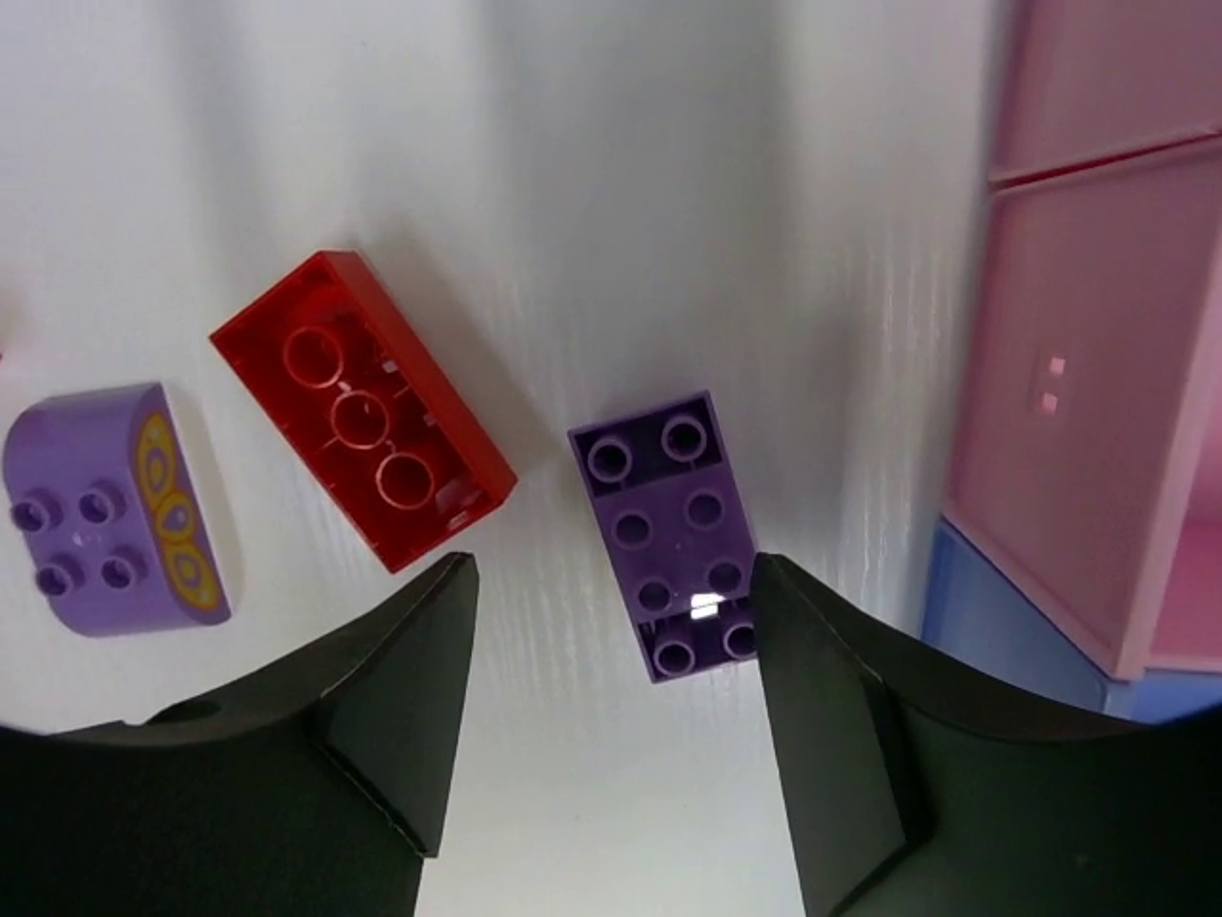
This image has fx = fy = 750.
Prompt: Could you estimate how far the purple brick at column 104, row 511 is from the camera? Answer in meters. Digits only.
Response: 0.172

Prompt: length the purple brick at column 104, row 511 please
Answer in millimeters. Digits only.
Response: 59

